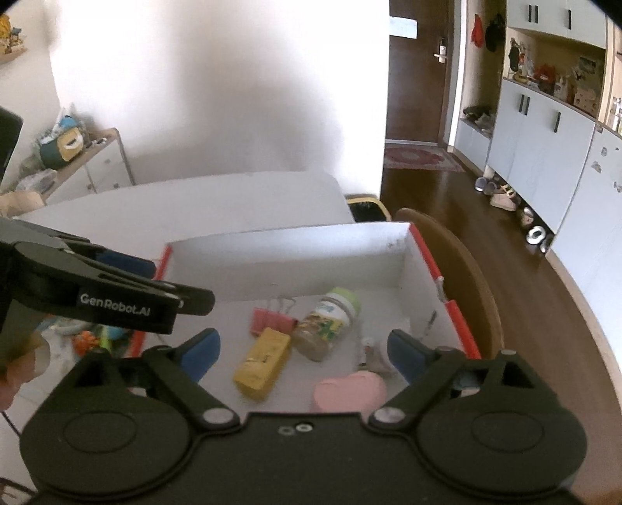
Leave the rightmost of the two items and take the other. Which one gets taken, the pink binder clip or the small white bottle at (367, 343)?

The pink binder clip

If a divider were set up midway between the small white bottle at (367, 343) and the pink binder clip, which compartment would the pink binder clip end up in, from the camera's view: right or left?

Left

